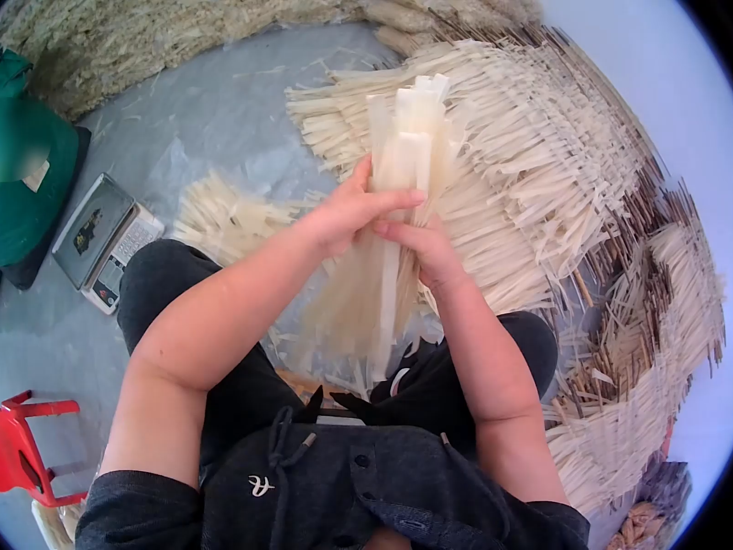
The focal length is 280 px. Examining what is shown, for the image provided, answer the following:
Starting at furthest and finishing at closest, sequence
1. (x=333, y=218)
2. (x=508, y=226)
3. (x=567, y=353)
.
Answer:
(x=567, y=353) → (x=508, y=226) → (x=333, y=218)

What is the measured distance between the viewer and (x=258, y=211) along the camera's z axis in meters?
0.699

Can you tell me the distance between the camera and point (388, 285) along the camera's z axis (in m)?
0.322

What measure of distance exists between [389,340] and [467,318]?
0.096 m

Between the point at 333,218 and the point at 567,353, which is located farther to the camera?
the point at 567,353

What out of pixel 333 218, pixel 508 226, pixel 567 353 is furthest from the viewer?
pixel 567 353

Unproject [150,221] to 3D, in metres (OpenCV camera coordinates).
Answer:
(-0.628, -0.157, 0.632)

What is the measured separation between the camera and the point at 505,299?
77.4 cm

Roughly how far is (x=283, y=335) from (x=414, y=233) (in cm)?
52.0

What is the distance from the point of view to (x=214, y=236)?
2.125ft

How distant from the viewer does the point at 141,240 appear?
614 millimetres

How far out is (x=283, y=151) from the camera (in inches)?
32.56

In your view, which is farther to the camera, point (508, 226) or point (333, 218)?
point (508, 226)

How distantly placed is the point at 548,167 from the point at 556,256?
28.3cm

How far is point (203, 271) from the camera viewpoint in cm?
29.0

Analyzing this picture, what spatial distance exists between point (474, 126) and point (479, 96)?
13.4cm

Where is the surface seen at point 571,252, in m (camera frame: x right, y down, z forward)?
(0.632, -0.066, 0.689)

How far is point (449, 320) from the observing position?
1.086 ft

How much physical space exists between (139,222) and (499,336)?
0.896 metres

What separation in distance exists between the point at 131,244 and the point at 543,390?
1012 millimetres

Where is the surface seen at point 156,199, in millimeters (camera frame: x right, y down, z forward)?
(-657, -240, 681)

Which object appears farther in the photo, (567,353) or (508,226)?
(567,353)

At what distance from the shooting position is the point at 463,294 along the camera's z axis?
314 mm
